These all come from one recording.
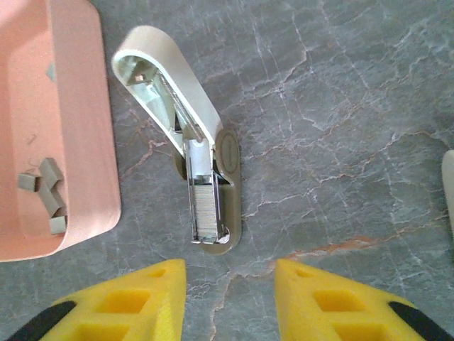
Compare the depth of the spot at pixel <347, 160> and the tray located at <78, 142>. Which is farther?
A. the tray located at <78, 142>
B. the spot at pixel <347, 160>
A. the tray located at <78, 142>
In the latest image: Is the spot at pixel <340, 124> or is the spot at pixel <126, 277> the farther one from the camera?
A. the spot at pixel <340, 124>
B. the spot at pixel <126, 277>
A. the spot at pixel <340, 124>
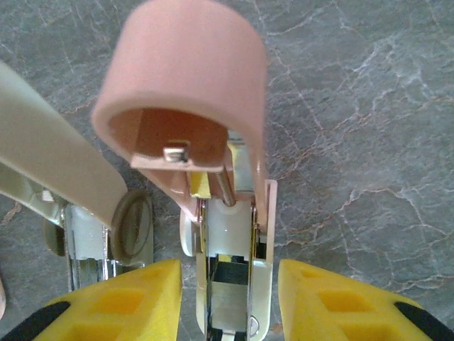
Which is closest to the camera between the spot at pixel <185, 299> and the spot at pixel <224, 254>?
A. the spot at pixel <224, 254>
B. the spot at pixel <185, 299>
A. the spot at pixel <224, 254>
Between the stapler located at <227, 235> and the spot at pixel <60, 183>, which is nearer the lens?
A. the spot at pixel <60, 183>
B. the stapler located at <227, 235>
A. the spot at pixel <60, 183>
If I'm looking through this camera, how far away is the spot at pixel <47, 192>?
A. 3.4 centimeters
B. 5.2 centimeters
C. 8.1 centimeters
C. 8.1 centimeters
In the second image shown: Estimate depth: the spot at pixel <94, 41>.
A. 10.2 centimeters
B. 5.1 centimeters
A. 10.2 centimeters
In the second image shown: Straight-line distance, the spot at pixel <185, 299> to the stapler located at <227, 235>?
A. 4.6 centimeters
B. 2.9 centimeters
A. 4.6 centimeters
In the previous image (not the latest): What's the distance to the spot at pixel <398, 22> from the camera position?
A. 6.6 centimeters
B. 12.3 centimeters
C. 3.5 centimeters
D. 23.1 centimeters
B. 12.3 centimeters
